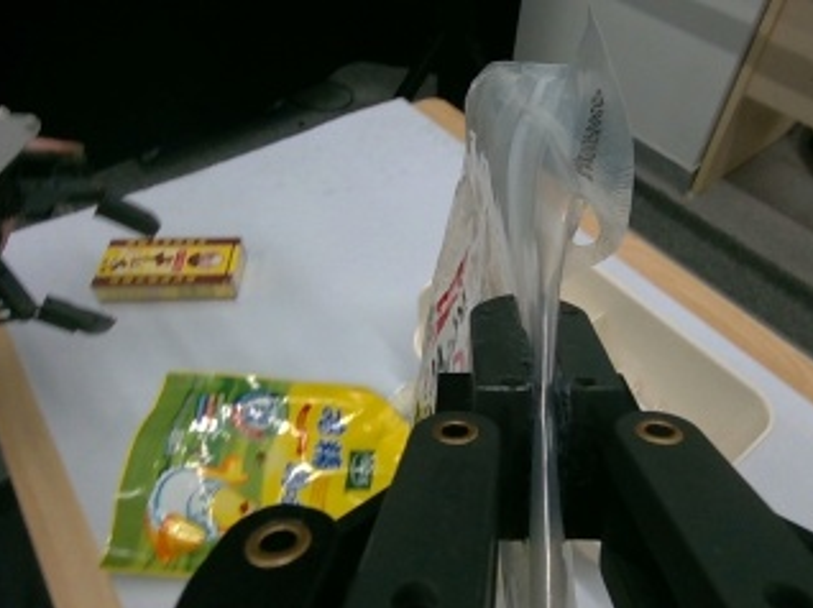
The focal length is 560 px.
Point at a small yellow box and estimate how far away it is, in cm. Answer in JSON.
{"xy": [154, 269], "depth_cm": 50.0}
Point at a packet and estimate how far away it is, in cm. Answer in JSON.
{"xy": [251, 440], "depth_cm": 40.2}
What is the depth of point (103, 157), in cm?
144.9
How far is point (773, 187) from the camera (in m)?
1.68
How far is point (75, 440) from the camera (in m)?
0.42
